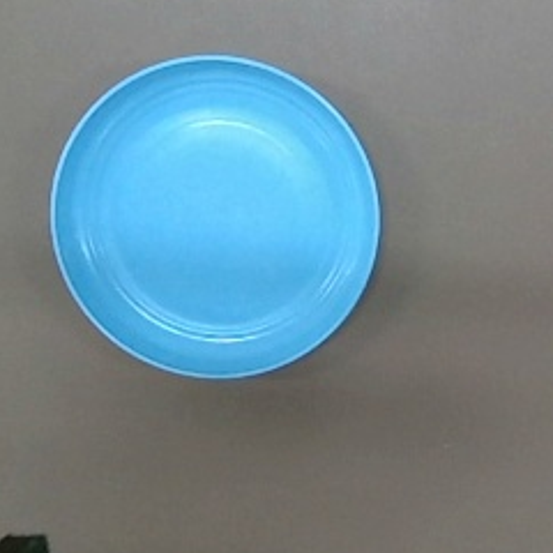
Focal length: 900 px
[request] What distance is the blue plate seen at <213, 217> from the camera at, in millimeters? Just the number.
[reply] 558
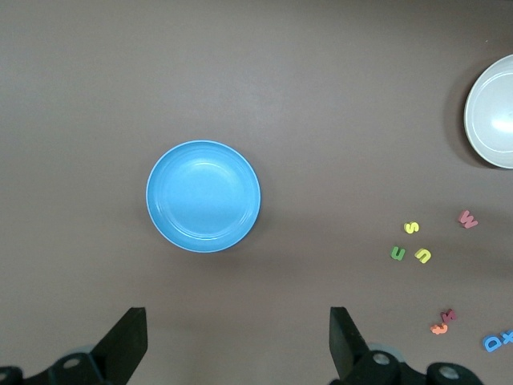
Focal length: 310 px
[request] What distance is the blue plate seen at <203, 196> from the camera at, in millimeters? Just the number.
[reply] 558
